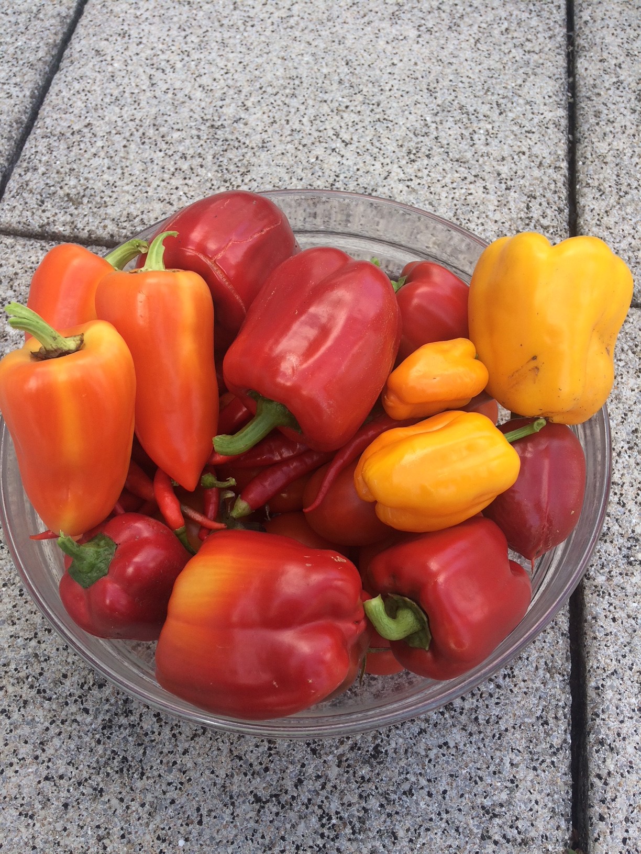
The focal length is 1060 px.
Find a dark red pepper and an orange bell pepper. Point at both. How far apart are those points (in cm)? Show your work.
Dark red pepper: pixel (313, 351), depth ~ 49.5 cm
Orange bell pepper: pixel (167, 360), depth ~ 50.6 cm
Offset in the image plane ~ 6.9 cm
Depth offset = 50.6 - 49.5 = 1.1 cm
Distance = sqrt(offset in the image plane**2 + depth offset**2) = sqrt(6.9**2 + 1.1**2) = 7.0 cm
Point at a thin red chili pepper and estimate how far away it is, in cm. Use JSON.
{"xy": [355, 452], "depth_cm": 52.5}
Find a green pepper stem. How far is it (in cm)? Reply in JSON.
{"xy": [255, 427], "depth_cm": 50.6}
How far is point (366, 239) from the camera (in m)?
0.628
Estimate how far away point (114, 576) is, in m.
0.478
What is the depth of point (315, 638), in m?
0.468
